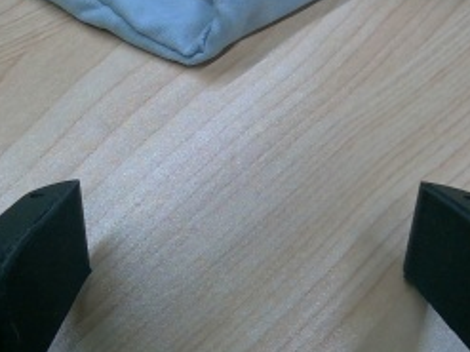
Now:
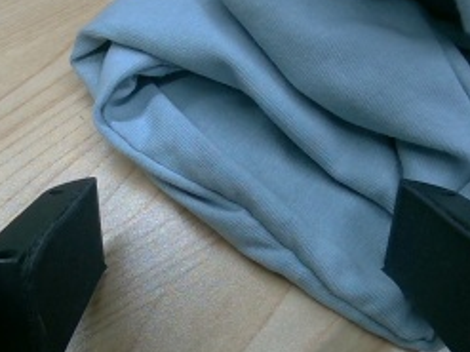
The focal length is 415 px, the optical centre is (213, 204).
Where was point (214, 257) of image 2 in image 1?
[56, 22]
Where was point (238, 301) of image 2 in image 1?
[71, 46]
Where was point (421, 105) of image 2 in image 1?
out of view
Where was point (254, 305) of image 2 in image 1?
[82, 47]
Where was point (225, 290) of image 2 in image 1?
[61, 40]
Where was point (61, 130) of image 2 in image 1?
out of view
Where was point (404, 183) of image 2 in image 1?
on the gripper
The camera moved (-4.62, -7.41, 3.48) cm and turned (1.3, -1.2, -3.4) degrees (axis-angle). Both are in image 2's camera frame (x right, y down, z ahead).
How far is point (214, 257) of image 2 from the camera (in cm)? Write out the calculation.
In image 1: (56, 22)
Lens distortion: small
Without the rotation = (56, 22) rotated by (-1.3, 1.2, 3.4) degrees = (78, 26)
Disparity in y = 26 - 257 = -231 px
Pixels from centre = 26 - 204 = -178 px
Depth = (focal length · move down - pixels from centre · move ahead) / disparity = (415 · (-7.41) - (-178) · 3.48) / (-231) = (-3075.15 - (-619.44)) / (-231) = -2455.71 / (-231) = 10.6 cm
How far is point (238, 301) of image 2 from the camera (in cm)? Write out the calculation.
In image 1: (71, 46)
Lens distortion: small
Without the rotation = (71, 46) rotated by (-1.3, 1.2, 3.4) degrees = (91, 50)
Disparity in y = 50 - 301 = -251 px
Pixels from centre = 50 - 204 = -154 px
Depth = (focal length · move down - pixels from centre · move ahead) / disparity = (415 · (-7.41) - (-154) · 3.48) / (-251) = (-3075.15 - (-535.92)) / (-251) = -2539.23 / (-251) = 10.1 cm
